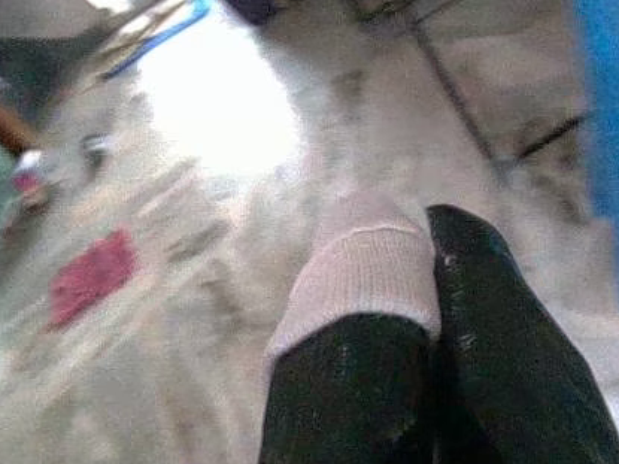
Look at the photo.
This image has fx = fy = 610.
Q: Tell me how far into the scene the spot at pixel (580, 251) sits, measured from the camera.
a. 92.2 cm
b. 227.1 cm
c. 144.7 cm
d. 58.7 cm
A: a. 92.2 cm
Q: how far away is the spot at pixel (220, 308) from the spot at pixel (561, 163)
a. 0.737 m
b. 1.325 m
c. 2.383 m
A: a. 0.737 m
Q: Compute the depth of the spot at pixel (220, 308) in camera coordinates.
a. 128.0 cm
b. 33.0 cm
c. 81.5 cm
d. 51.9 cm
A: a. 128.0 cm
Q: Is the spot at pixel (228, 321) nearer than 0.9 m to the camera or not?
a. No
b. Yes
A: a. No
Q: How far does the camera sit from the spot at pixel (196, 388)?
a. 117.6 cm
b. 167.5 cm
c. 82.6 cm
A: a. 117.6 cm
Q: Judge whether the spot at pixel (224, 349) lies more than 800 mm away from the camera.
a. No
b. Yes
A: b. Yes
